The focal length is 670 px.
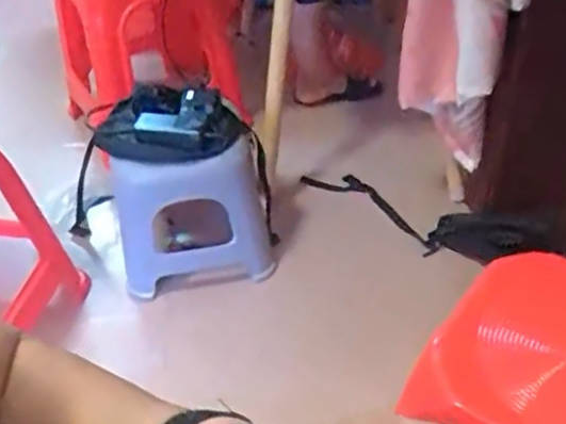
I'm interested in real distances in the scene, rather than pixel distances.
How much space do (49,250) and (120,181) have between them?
0.189 meters

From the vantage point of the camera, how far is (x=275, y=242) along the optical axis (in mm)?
1478

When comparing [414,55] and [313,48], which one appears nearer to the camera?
[414,55]

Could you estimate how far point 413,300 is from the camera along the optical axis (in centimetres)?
145.2

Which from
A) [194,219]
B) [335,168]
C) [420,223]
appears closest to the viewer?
[194,219]

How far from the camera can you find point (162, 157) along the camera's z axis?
3.977ft

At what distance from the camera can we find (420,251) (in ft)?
4.842

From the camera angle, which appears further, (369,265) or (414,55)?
(369,265)

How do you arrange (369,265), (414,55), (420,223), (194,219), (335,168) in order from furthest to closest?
(335,168)
(420,223)
(369,265)
(194,219)
(414,55)

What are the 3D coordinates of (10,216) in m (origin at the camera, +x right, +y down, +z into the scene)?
(-0.492, 0.009, 1.213)

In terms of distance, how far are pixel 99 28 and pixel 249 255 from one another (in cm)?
59.5

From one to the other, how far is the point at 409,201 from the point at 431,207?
6.4cm

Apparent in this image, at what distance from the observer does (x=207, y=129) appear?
1.205 m

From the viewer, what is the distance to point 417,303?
4.747 ft

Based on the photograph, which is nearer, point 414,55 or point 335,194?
point 414,55

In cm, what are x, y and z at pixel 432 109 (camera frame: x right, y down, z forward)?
(29.6, -20.4, 133.4)

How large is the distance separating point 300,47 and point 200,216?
0.654 metres

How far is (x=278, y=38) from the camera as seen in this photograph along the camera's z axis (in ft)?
4.420

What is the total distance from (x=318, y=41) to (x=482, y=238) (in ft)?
2.278

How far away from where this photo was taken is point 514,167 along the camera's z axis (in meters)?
1.433

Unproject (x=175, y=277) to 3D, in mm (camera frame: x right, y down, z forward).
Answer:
(-217, 132, 1358)

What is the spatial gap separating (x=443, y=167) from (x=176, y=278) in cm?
67.2

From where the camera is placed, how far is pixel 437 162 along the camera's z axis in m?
1.585
